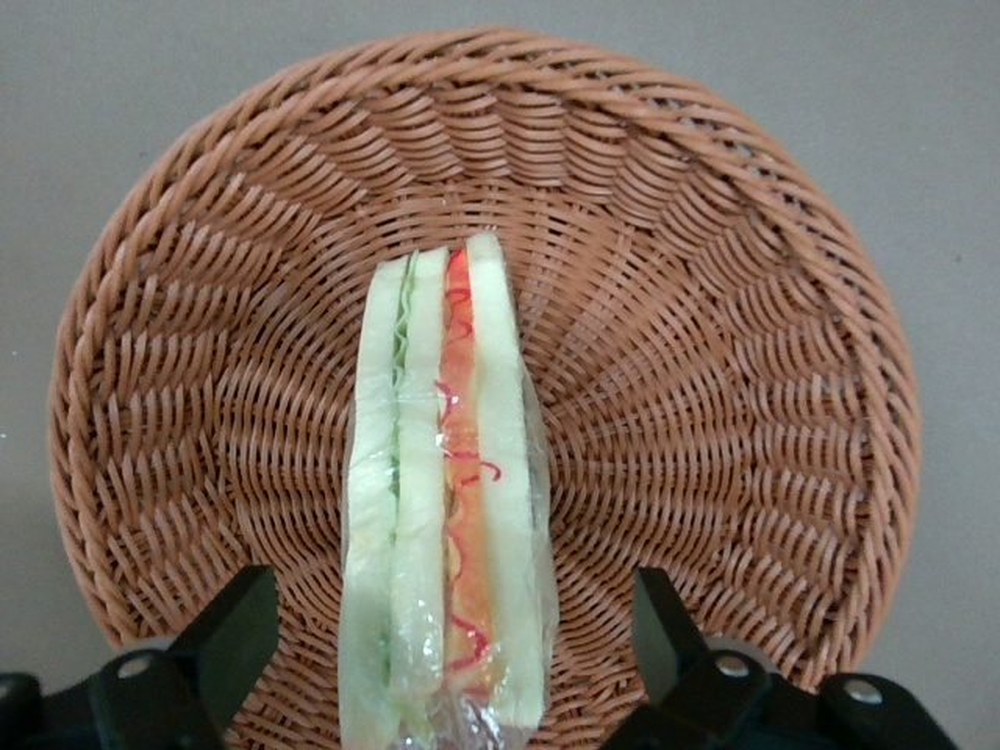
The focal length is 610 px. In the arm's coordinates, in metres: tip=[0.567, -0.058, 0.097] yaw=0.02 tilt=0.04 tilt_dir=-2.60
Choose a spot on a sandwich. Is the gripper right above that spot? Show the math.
Sandwich: pixel (444, 500)
Where the gripper would land: (459, 577)
Error right in the picture ≈ -0.003 m
Error up in the picture ≈ 0.024 m
Picture right, in the arm's axes = (cos(yaw), sin(yaw)) = (cos(0.02), sin(0.02)) = (1.000, 0.020)
Picture up, in the arm's axes = (-sin(yaw), cos(yaw)) = (-0.020, 1.000)
Move = error right × picture right + error up × picture up = -0.003 × (1.000, 0.020) + 0.024 × (-0.020, 1.000) = (-0.003, 0.024) m
Goal = tip + move = (0.567, -0.058) + (-0.003, 0.024) = (0.564, -0.034) m
Distance to move = √((-0.003)² + 0.024²) = 0.024 m
Lined up (within 0.02 m)? 0.024 ≥ 0.02, so no
